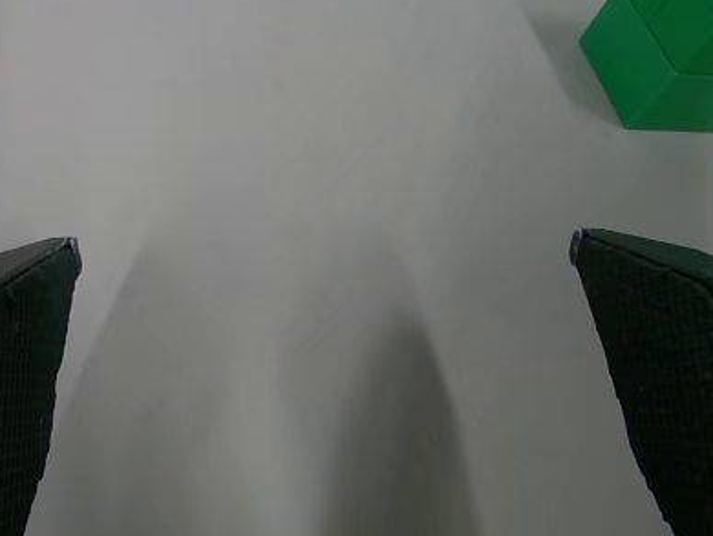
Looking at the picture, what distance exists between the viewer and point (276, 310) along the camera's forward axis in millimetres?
123

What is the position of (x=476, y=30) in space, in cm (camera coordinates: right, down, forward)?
(3.0, -6.0, 18.5)

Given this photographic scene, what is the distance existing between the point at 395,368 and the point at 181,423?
0.037m

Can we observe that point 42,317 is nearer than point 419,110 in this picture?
Yes

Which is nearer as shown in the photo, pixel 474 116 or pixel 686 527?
pixel 686 527

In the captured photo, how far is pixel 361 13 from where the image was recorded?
17.5 centimetres

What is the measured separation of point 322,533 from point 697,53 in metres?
0.127

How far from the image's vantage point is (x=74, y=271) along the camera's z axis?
97 mm

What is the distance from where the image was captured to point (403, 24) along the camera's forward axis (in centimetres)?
17.8

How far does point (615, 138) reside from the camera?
0.579 ft

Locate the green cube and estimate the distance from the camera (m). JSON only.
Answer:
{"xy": [708, 24], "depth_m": 0.158}

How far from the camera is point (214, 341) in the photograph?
0.381ft

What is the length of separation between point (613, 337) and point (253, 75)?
0.306 ft

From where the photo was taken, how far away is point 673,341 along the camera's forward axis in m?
0.082

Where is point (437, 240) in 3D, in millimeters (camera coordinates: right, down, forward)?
(15, -5, 142)

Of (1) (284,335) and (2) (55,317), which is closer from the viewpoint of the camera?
(2) (55,317)

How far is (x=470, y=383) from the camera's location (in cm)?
12.6
